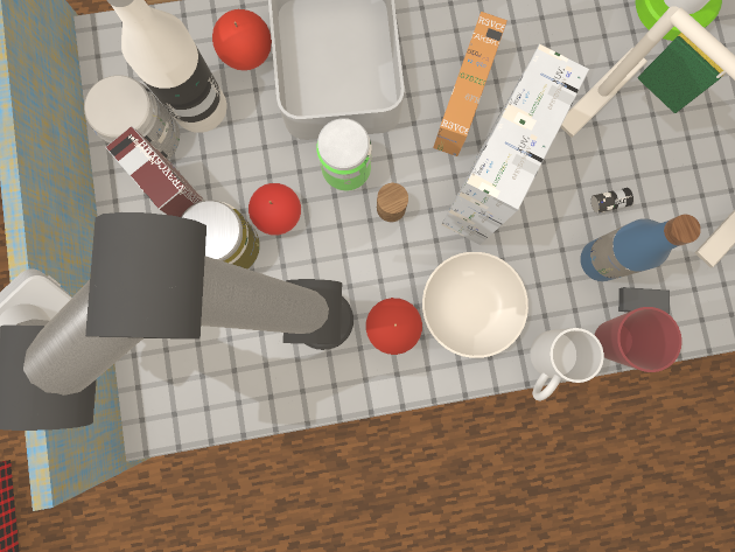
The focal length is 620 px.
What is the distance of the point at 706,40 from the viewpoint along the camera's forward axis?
0.65m

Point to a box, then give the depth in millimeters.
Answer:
(153, 173), 699 millimeters

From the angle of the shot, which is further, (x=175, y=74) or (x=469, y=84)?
(x=469, y=84)

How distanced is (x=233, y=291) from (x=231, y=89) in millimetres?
554

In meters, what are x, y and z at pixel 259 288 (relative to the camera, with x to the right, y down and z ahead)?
(-0.080, 0.009, 0.458)

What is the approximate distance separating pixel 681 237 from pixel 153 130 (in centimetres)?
62.7

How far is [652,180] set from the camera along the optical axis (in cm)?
86.6

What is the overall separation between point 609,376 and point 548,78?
1228 millimetres

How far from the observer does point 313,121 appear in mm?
807

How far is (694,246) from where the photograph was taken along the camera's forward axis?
0.85 m

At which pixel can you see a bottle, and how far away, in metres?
(637, 246), 0.692 metres

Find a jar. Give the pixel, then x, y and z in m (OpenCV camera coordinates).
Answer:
[344,154], at (-0.028, -0.150, 0.759)

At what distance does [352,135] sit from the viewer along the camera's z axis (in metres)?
0.76

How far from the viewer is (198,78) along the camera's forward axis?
0.75 metres

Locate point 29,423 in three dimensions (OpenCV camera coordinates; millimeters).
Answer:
(-212, 92, 395)

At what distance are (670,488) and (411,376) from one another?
118.6cm

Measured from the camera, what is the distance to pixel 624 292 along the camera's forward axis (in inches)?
32.65

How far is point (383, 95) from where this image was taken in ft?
2.88
